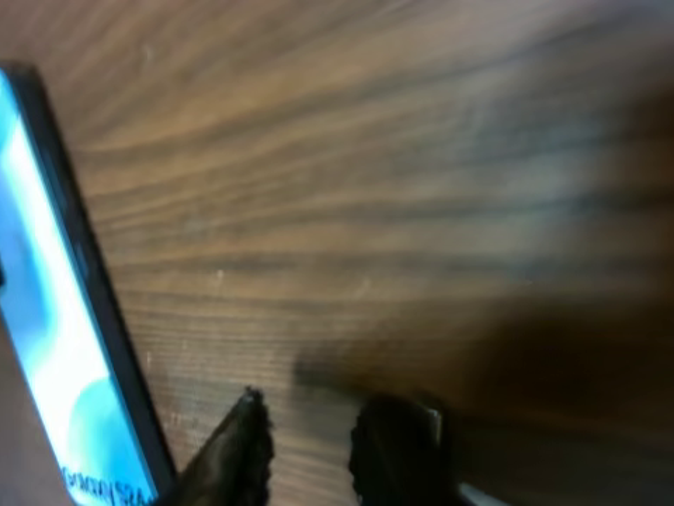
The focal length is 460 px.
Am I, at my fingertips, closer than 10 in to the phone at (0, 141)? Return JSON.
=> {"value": true}
